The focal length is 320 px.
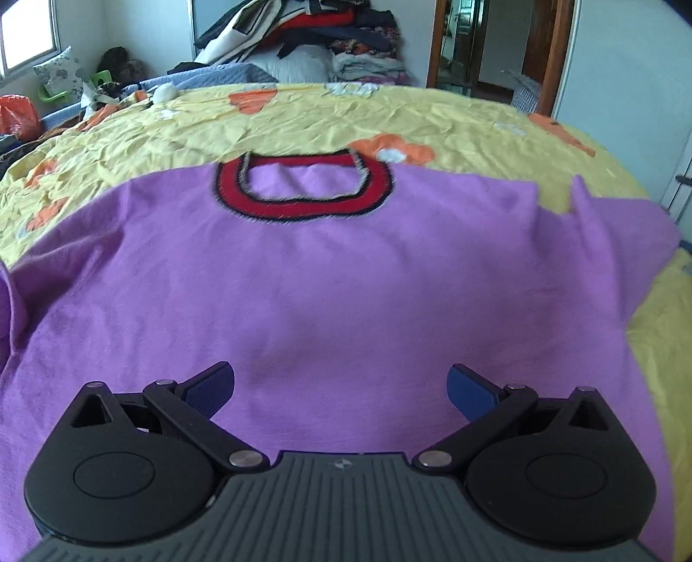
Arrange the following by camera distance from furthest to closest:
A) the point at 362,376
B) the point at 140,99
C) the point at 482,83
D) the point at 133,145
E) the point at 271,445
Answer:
the point at 482,83
the point at 140,99
the point at 133,145
the point at 362,376
the point at 271,445

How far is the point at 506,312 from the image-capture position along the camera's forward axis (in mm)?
192

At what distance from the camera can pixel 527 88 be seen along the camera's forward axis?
1.217m

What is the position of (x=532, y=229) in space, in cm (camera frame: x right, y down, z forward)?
(16.2, -5.3, 24.0)

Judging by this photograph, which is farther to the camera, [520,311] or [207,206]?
[207,206]

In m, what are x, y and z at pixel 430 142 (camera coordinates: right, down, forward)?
(0.108, -0.184, 0.360)

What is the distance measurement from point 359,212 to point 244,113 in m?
0.326

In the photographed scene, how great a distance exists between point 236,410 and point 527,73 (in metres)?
2.699

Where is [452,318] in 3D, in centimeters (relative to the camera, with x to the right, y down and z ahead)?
(6.6, 1.7, 18.9)

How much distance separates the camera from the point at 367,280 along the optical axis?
0.681 feet

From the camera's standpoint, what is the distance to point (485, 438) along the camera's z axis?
2.61 inches

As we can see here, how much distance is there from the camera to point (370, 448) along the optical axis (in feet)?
0.457

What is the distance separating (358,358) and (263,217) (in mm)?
140

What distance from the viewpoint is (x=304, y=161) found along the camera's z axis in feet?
1.005

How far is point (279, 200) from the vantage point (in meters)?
0.261

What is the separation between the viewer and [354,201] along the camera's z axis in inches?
10.34

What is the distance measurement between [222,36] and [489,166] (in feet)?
5.645

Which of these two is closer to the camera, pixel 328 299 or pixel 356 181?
pixel 328 299

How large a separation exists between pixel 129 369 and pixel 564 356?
10.58 inches

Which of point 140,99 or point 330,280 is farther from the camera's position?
point 140,99

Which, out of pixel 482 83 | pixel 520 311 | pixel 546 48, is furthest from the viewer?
pixel 482 83

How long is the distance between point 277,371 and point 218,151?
0.295m

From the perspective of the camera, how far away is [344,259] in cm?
21.9
